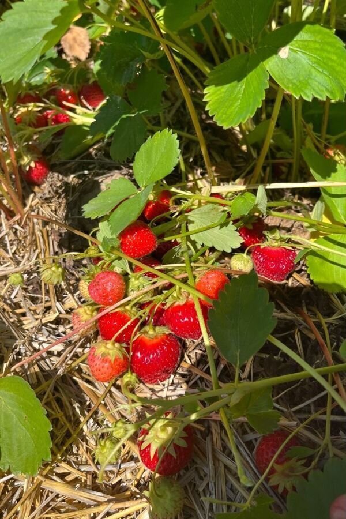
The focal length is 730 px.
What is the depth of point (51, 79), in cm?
61.1
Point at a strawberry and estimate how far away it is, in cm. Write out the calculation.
Pixel: (281, 462)
Edges: (270, 433), (287, 489)
Span in pixels = √((287 − 270)² + (489 − 433)²) = 59 px
Physical span ≈ 3.3 cm
Distance from the camera = focal length × physical span / span in pixels = 730 × 3.3 / 59 = 40.8 cm
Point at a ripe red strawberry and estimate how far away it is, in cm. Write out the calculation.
Pixel: (161, 443)
Edges: (161, 418), (170, 475)
Span in pixels = √((170 − 161)² + (475 − 418)²) = 58 px
Physical span ≈ 3.3 cm
Distance from the camera = focal length × physical span / span in pixels = 730 × 3.3 / 58 = 41.5 cm
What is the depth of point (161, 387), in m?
0.477
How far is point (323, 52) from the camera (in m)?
0.412
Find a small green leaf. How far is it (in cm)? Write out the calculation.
Pixel: (239, 318)
Edges: (234, 365), (252, 272)
Span in pixels = √((252 − 234)² + (365 − 272)²) = 95 px
Physical span ≈ 5.1 cm
Distance from the camera = focal length × physical span / span in pixels = 730 × 5.1 / 95 = 39.2 cm
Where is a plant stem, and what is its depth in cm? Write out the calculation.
Pixel: (269, 136)
Edges: (254, 182), (282, 89)
Span in pixels = √((282 − 254)² + (182 − 89)²) = 97 px
Physical span ≈ 6.5 cm
Distance from the camera = focal length × physical span / span in pixels = 730 × 6.5 / 97 = 48.9 cm
